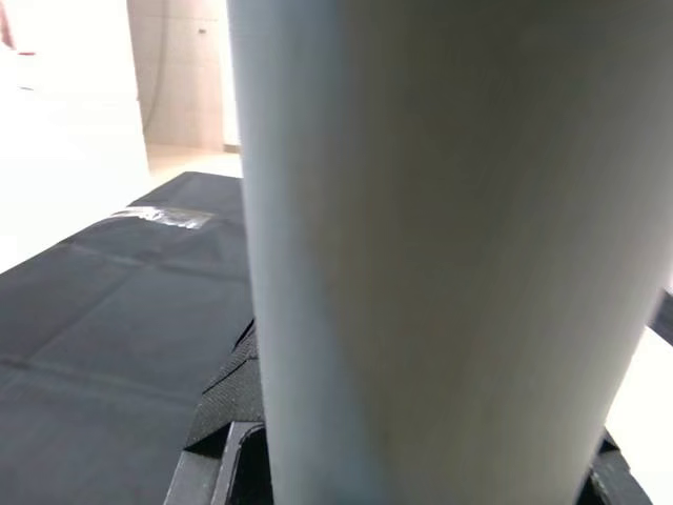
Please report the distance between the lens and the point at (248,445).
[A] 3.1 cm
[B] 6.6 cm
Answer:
B
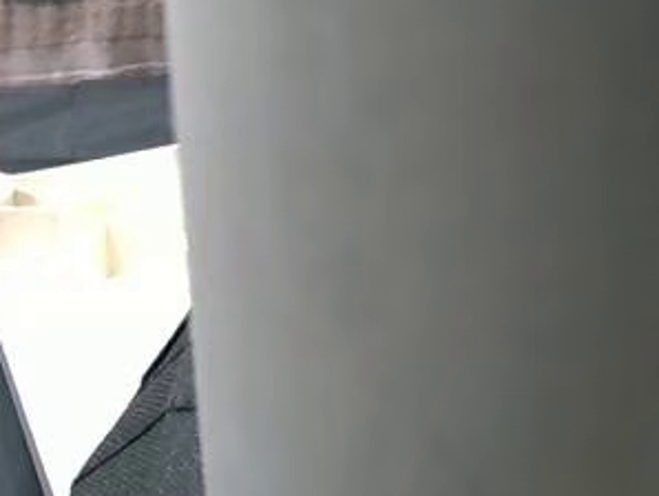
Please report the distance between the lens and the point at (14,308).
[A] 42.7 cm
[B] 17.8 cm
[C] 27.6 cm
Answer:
A
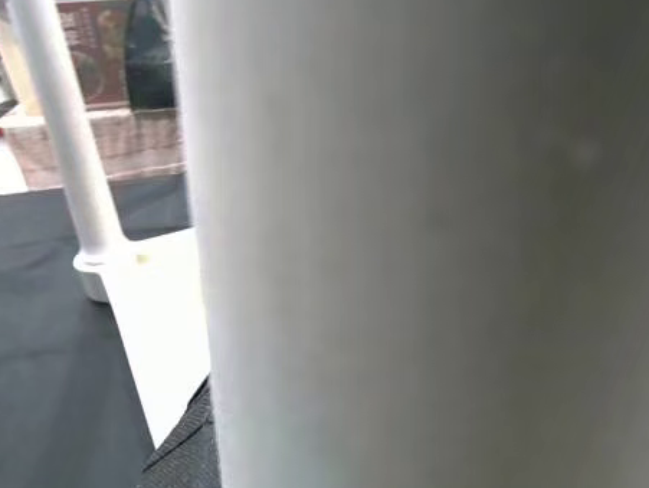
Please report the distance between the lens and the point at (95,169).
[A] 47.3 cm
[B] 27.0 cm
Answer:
A
